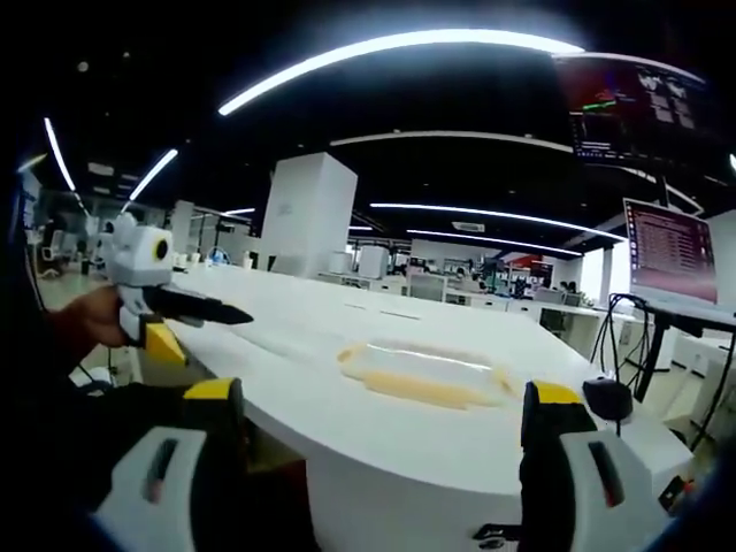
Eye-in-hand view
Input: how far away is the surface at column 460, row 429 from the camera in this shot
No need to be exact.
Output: 7 inches
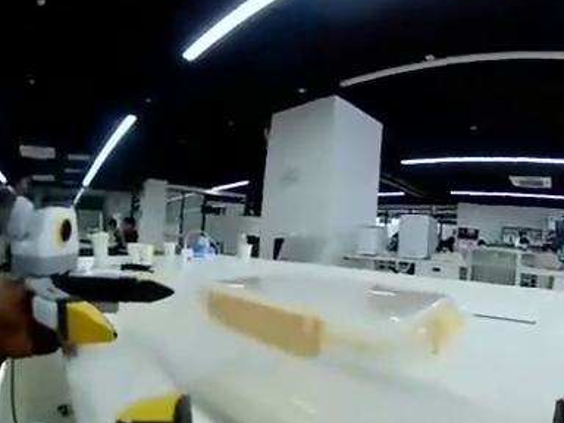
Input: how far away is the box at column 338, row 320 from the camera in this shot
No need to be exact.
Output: 6 inches
